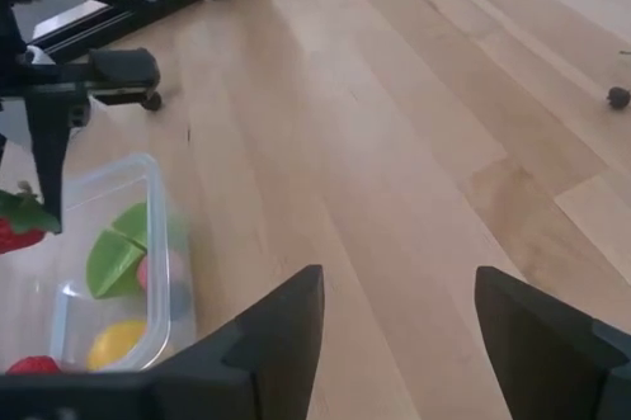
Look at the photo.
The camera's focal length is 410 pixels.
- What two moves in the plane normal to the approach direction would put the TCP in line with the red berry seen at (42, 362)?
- left 23.6cm, down 13.6cm
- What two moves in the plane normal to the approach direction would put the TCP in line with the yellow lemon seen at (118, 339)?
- left 16.7cm, down 10.5cm
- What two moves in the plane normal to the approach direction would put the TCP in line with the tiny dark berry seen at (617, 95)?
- right 17.2cm, up 3.4cm
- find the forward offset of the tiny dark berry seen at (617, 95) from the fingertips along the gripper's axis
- 21.7cm
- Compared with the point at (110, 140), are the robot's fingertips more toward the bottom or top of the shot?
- bottom
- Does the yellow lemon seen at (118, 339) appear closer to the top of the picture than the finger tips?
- no
